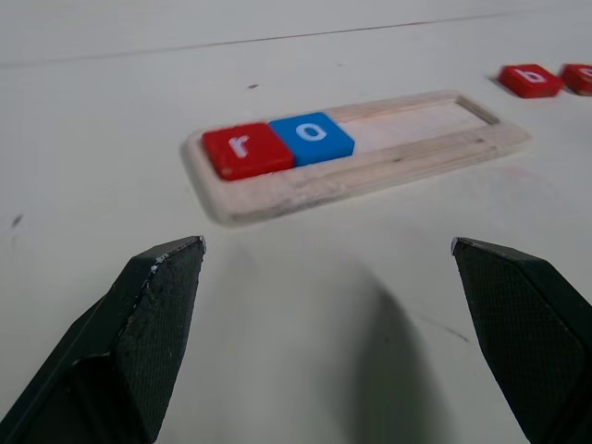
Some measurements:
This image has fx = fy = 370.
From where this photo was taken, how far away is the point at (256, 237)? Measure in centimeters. about 13.3 centimeters
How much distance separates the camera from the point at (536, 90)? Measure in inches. about 9.3 inches
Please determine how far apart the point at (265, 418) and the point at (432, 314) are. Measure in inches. about 2.4 inches
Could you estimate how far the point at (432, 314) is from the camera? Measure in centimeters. about 11.5 centimeters
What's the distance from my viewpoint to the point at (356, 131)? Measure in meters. about 0.190 meters
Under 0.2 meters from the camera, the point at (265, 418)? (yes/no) yes
